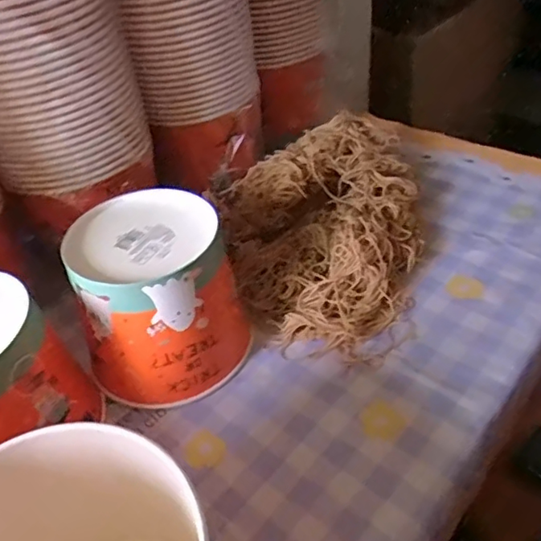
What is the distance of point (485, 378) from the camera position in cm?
48.0

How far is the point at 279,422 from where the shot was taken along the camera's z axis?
46.4 centimetres

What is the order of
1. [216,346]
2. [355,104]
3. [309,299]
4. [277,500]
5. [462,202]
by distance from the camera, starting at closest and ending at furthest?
[277,500], [216,346], [309,299], [462,202], [355,104]

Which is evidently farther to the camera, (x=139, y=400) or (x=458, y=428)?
(x=139, y=400)

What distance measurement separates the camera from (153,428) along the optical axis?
0.474 metres

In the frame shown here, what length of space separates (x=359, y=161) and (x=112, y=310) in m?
0.364

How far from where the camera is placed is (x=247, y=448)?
44.9cm

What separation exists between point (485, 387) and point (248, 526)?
0.231 meters

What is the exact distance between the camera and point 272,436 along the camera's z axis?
456mm

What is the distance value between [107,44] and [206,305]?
9.77 inches

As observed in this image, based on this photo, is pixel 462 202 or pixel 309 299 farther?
pixel 462 202

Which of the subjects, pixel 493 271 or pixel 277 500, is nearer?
pixel 277 500

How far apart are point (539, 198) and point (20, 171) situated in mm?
592

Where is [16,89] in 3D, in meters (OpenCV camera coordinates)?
(-0.213, -0.151, 0.461)

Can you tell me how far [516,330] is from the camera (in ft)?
1.703

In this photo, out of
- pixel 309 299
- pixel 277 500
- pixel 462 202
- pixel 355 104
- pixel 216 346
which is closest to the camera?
pixel 277 500

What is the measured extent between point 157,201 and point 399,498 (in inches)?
12.64

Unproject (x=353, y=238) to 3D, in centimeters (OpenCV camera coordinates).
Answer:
(8.3, -3.2, 54.8)

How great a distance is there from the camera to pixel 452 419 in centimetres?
45.1

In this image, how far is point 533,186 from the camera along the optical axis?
0.705 m

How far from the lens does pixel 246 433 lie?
0.460 m

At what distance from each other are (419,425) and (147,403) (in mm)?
238

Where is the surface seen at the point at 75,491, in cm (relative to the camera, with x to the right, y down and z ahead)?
(-12.5, 14.2, 35.3)
